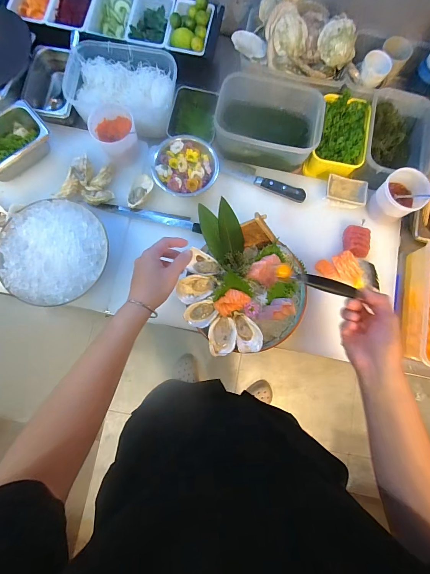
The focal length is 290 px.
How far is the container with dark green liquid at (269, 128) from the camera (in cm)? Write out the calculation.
Endpoints: (214, 112), (322, 132)
Real span ≈ 25.0 cm
Span in pixels = √((322 − 214)² + (132 − 112)²) = 110 px
Distance from the camera = focal length × real span ÷ span in pixels = 290 × 25.0 ÷ 110 = 65.9 cm
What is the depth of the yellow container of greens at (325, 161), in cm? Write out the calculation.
Endpoints: (351, 97), (324, 179)
Real span ≈ 20.0 cm
Span in pixels = √((351 − 324)² + (179 − 97)²) = 86 px
Distance from the camera = focal length × real span ÷ span in pixels = 290 × 20.0 ÷ 86 = 67.4 cm
